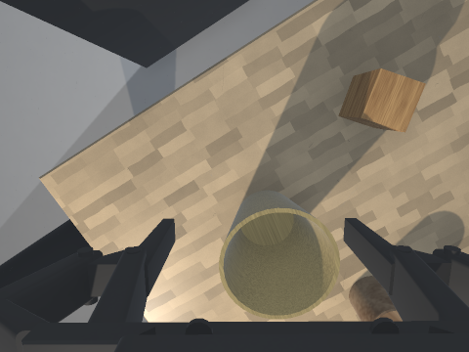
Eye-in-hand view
Report the distance the cup lies ahead of the fingertips along the gripper's heading.
(A) 52cm
(B) 6cm
(C) 13cm
(D) 26cm
C

Lining up with the block — what's the left/right and up/down move for the gripper?
(A) right 9cm; up 6cm
(B) left 9cm; up 6cm
(C) right 9cm; down 6cm
(D) left 9cm; down 6cm
A

What is the forward (approach-axis) distance from the jaw tips to the surface at (228, 306)?
(A) 24cm
(B) 15cm
(C) 36cm
(D) 10cm
B

My fingers vs the cylinder: how far apart, left to right?
(A) right 11cm
(B) left 11cm
A

In this wrist-cam shot, is the surface at (315, 97) right of the fingers?
(A) No
(B) Yes
B

Is the cup leftward or rightward of the gripper?
(A) right
(B) left
A

The cylinder: still ahead of the fingertips after they advance 7.1cm in the direction they face?
(A) Yes
(B) No
A

